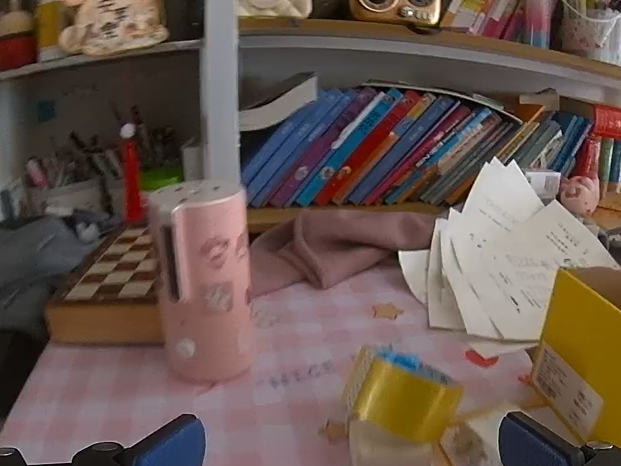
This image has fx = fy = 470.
From the camera's view, does putting your hand on the right side of the tall pink cup and pushing move the tall pink cup toward the gold tape roll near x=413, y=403? no
If this photo were rotated 90 degrees counterclockwise, would the tall pink cup be below or above the gold tape roll? below
If you had to point to where the chessboard box near x=104, y=316 is, would you point right or left of centre? left
